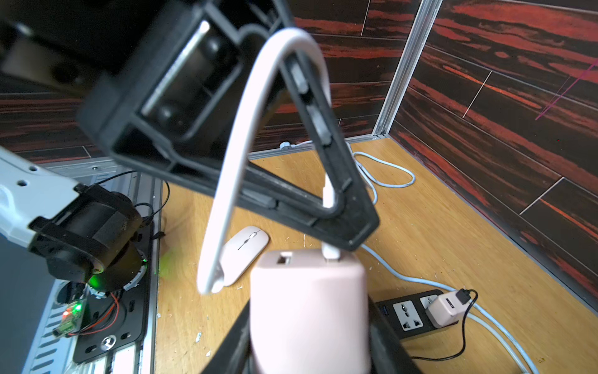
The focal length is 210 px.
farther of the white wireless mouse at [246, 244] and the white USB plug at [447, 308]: The white wireless mouse.
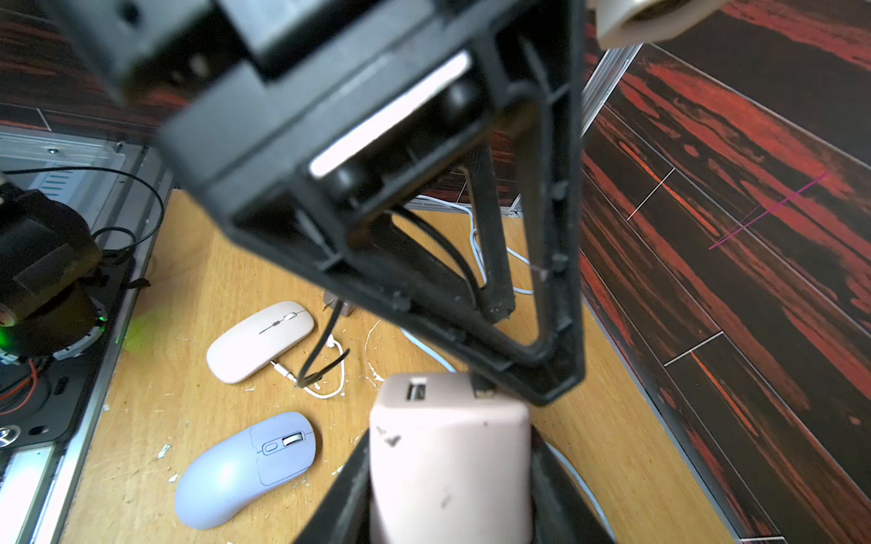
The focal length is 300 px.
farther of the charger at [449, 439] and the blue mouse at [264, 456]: The blue mouse.
